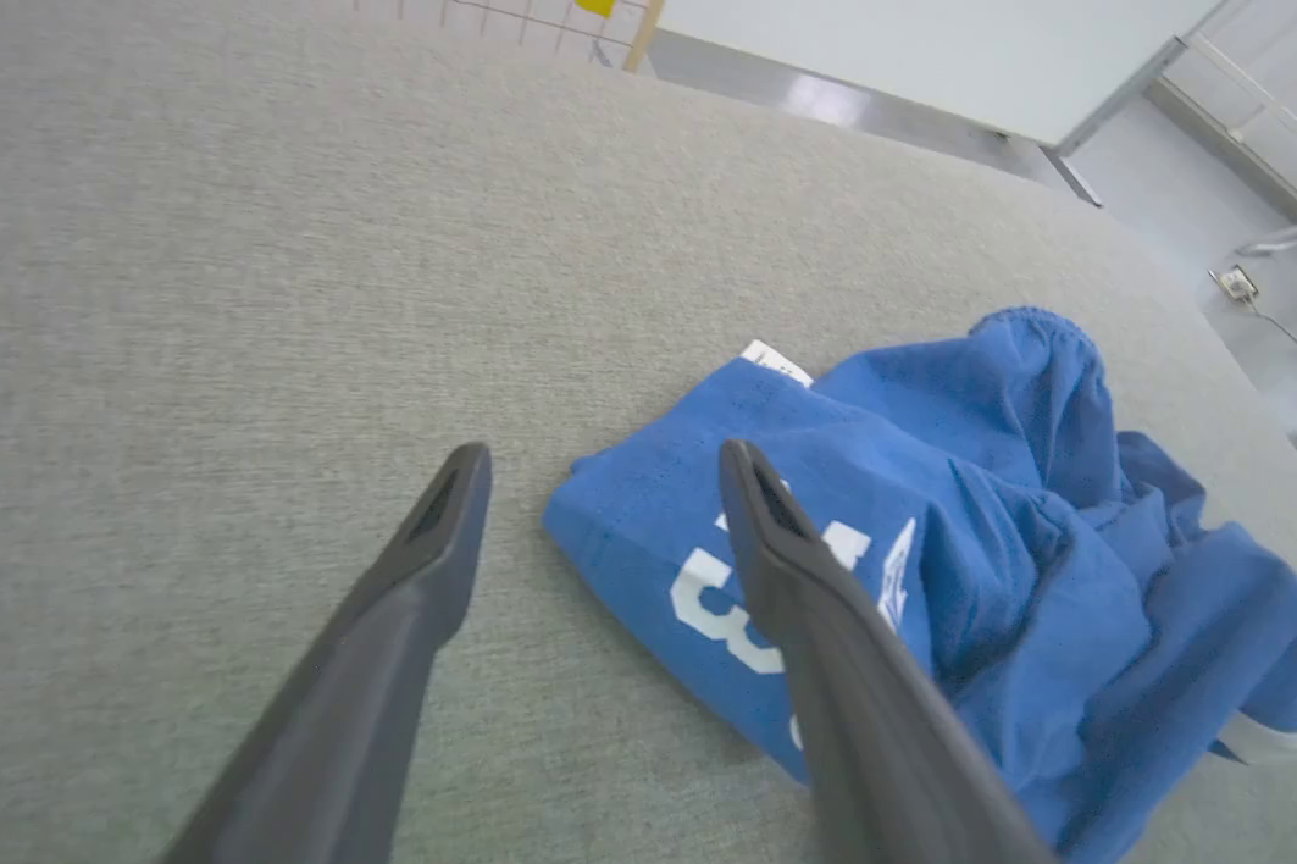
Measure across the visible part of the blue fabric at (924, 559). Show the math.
Actual size ~ 15.7 cm
Edges: (752, 363), (1147, 815)
Apparent size = sqrt((1147 - 752)**2 + (815 - 363)**2) = 600 px
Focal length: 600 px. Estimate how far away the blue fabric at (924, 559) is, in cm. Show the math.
Depth = focal length * actual size / apparent size = 600 * 15.7 / 600 = 15.7 cm
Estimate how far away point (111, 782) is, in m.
0.104
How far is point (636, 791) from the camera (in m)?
0.135
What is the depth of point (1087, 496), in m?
0.197
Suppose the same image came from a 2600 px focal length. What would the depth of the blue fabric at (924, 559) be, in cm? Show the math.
Depth = focal length * actual size / apparent size = 2600 * 15.7 / 600 = 68.0 cm
